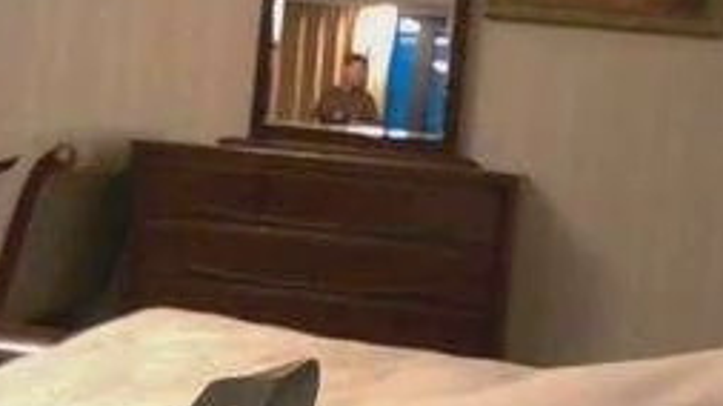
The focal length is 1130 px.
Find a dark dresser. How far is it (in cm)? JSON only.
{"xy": [344, 244], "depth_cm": 322.3}
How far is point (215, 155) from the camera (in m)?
3.25
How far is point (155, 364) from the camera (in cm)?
151.4
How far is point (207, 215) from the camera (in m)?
3.25
